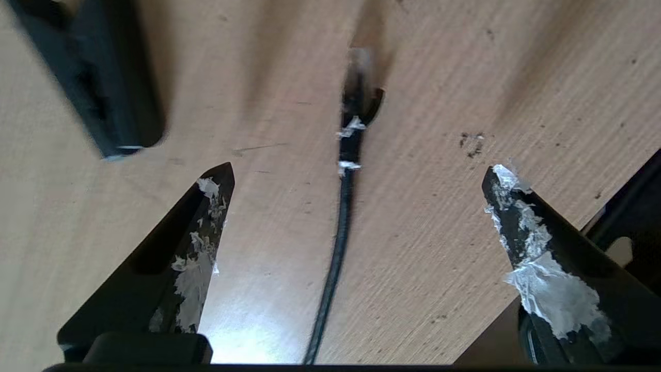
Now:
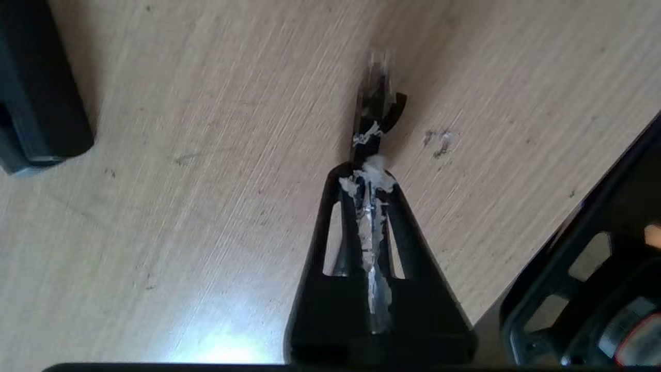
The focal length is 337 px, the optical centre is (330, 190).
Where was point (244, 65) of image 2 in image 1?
[301, 70]
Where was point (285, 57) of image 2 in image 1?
[339, 63]
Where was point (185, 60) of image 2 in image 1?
[250, 64]
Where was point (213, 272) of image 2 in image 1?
[260, 254]
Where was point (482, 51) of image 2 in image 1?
[518, 61]
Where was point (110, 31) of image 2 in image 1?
[189, 38]
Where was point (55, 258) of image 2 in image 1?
[124, 235]
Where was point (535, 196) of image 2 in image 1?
[562, 196]
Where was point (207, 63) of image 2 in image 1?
[270, 67]
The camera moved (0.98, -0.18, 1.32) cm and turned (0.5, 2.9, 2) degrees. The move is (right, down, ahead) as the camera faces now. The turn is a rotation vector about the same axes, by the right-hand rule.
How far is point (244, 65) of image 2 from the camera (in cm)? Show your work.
Same point in image 1: (301, 70)
Lens distortion: small
With the camera's turn undone = (301, 70) rotated by (-0.5, -2.9, -2) degrees = (280, 74)
Parallax in x = 280 − 244 = 36 px
Pixels from centre = 280 − 330 = -50 px
Depth = (focal length × move right − pixels from centre × move ahead) / parallax = (337 × 0.98 − (-50) × 1.32) / 36 = (330.26 − (-66)) / 36 = 396.26 / 36 = 11.0 cm
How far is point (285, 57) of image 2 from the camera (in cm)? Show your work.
Same point in image 1: (339, 63)
Lens distortion: small
With the camera's turn undone = (339, 63) rotated by (-0.5, -2.9, -2) degrees = (318, 66)
Parallax in x = 318 − 285 = 33 px
Pixels from centre = 318 − 330 = -12 px
Depth = (focal length × move right − pixels from centre × move ahead) / parallax = (337 × 0.98 − (-12) × 1.32) / 33 = (330.26 − (-15.84)) / 33 = 346.1 / 33 = 10.5 cm
